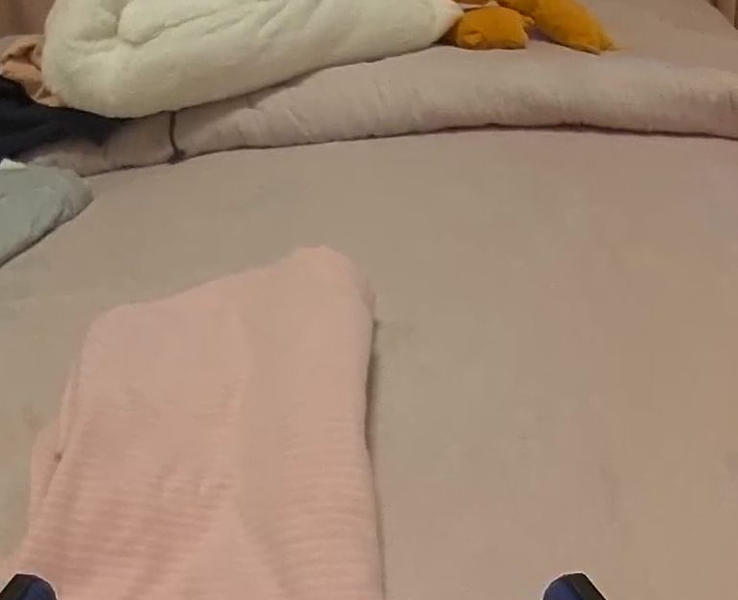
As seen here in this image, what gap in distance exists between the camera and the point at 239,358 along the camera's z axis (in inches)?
12.74

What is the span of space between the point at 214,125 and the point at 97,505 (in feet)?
1.87

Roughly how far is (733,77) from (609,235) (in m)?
0.38

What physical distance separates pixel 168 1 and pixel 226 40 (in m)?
0.10

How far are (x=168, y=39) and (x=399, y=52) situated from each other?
295 millimetres

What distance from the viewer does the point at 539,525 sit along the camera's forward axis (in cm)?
26.1

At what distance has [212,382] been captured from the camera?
0.31 metres

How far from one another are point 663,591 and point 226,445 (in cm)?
22.4

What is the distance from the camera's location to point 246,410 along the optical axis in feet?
0.96

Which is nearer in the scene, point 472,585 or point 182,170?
point 472,585

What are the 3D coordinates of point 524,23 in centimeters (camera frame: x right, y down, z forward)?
(23.2, -41.2, 78.2)

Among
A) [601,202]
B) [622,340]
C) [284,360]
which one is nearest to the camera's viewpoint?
[284,360]

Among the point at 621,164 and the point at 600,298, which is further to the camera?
the point at 621,164

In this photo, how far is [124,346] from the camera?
0.32 m

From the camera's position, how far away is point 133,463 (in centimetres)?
25.1

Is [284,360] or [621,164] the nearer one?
[284,360]

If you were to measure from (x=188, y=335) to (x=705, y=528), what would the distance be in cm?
30.4

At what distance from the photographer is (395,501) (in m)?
0.28

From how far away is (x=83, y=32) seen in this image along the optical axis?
598 millimetres

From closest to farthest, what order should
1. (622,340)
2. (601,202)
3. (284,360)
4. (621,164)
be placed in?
(284,360)
(622,340)
(601,202)
(621,164)

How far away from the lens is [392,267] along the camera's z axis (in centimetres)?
45.3

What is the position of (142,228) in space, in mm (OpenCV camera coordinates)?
(-229, -79, 577)

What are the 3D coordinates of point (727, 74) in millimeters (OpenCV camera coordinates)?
(455, -307, 615)
